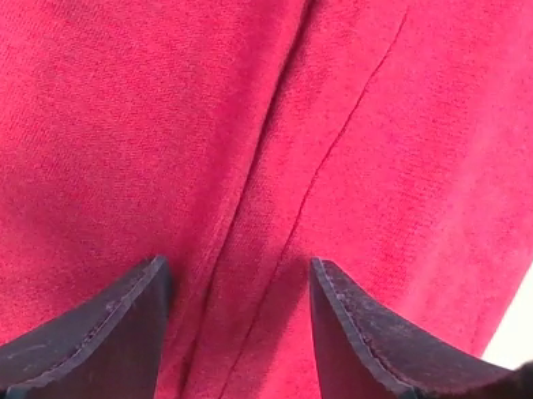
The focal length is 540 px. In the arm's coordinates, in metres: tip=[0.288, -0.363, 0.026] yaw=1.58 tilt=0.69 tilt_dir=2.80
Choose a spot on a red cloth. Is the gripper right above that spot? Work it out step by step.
Red cloth: at (239, 78)
Where the gripper would land: (239, 267)
Gap right in the picture: about 0.001 m
Gap up in the picture: about 0.051 m
Picture right, in the arm's axes = (cos(yaw), sin(yaw)) = (cos(1.58), sin(1.58)) = (-0.009, 1.000)
Picture up, in the arm's axes = (-sin(yaw), cos(yaw)) = (-1.000, -0.009)
Move = gap right * picture right + gap up * picture up = 0.001 * (-0.009, 1.000) + 0.051 * (-1.000, -0.009) = (-0.051, 0.001) m
Goal = tip + move = (0.288, -0.363) + (-0.051, 0.001) = (0.237, -0.362) m
Length of the move = sqrt((-0.051)^2 + 0.001^2) = 0.051 m
Lined up (within 0.02 m)? 0.051 >= 0.02, so no
